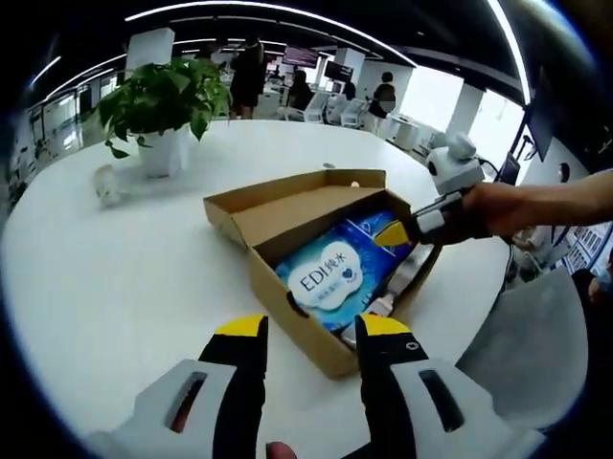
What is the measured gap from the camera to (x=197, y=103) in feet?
1.141

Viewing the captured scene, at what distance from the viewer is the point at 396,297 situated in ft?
0.863

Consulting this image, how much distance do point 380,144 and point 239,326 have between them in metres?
1.182

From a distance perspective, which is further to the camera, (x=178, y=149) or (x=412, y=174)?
(x=412, y=174)

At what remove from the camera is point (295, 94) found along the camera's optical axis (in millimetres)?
2664

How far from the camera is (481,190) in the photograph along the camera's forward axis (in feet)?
0.613

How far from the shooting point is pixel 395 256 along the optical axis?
0.925ft

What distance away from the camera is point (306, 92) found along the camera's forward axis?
258.1 cm

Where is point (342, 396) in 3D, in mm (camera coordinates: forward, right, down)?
(171, 33, 193)

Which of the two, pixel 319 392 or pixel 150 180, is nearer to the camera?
pixel 319 392

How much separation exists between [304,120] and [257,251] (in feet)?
8.698

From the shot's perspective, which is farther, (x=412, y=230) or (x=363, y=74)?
(x=363, y=74)

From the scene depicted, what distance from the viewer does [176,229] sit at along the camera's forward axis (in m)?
0.297

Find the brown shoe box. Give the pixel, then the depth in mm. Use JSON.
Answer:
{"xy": [288, 308], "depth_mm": 186}

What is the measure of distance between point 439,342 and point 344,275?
200 mm

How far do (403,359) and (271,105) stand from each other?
3379 mm

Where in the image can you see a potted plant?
(163, 95)

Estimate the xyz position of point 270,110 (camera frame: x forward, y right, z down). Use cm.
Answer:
(275.9, -68.0, -186.0)

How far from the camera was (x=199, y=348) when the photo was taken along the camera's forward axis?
17.7cm
